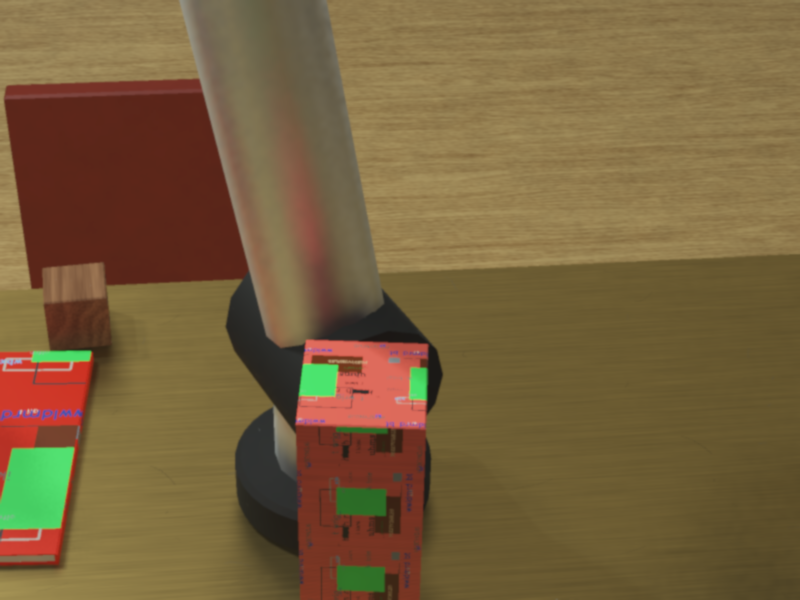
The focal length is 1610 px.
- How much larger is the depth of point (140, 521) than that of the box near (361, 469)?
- approximately 20.5 centimeters
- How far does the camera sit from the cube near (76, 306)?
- approximately 119.7 centimeters
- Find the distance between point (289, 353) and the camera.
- approximately 98.2 centimeters
